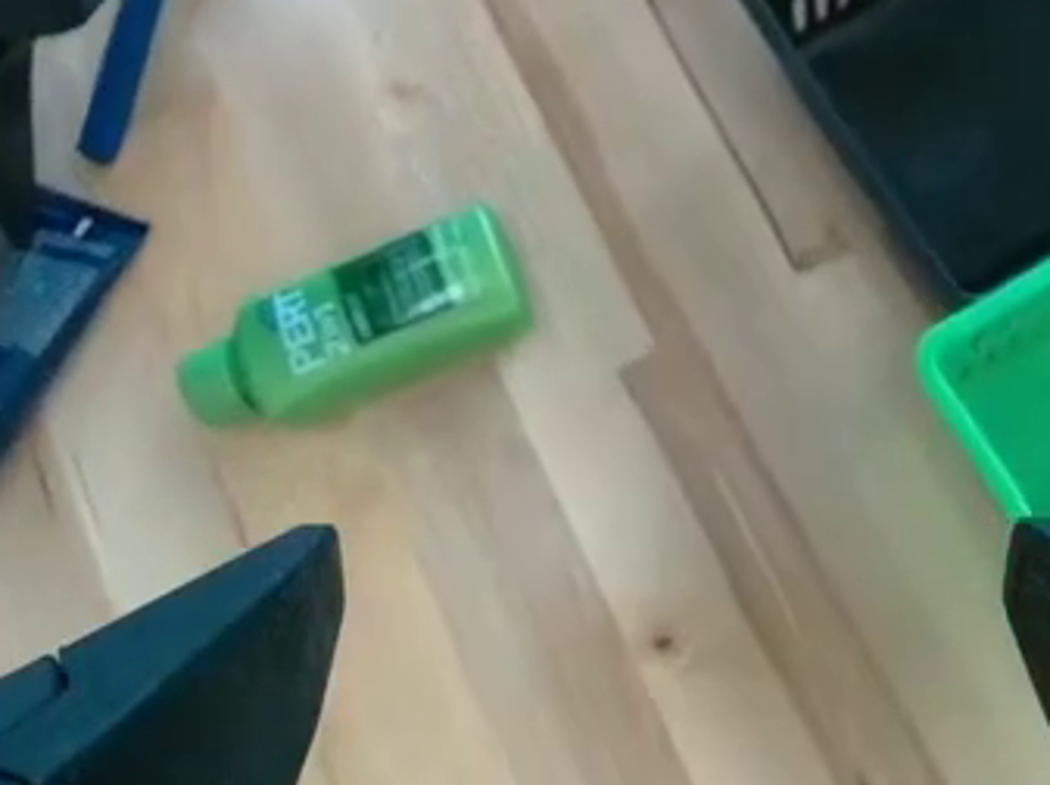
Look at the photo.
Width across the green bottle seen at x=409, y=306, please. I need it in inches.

About 1.4 in

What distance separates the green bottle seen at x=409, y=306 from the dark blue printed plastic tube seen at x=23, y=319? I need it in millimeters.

About 124 mm

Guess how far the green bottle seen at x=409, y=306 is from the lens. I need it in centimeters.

About 27.2 cm

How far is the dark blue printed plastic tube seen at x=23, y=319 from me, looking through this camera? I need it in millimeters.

About 301 mm

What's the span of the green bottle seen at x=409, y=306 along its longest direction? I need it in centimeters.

About 10.0 cm

